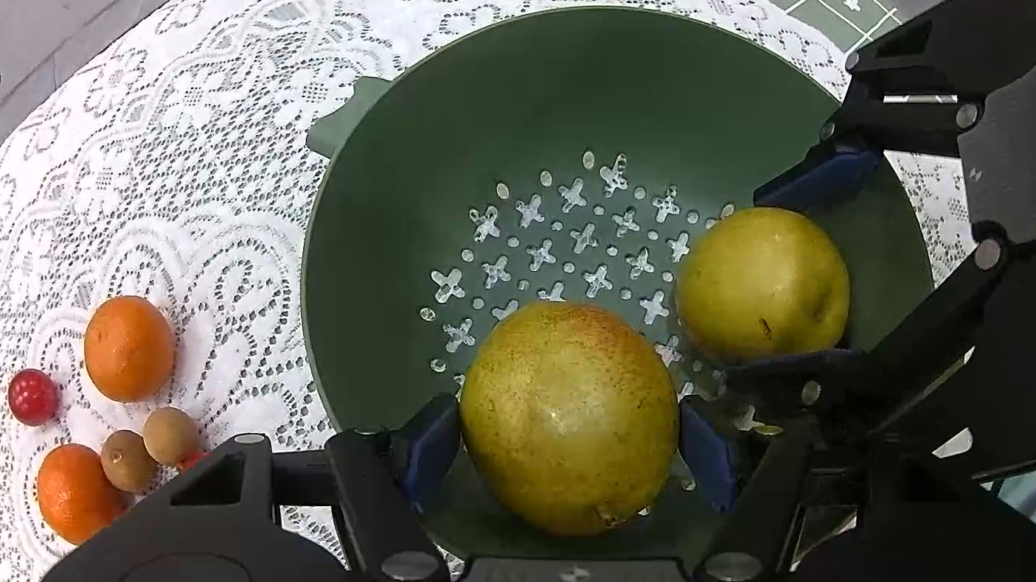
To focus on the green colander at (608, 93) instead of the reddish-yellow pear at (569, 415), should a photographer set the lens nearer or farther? Farther.
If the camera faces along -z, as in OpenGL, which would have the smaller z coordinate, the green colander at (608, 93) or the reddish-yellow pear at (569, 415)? The green colander.
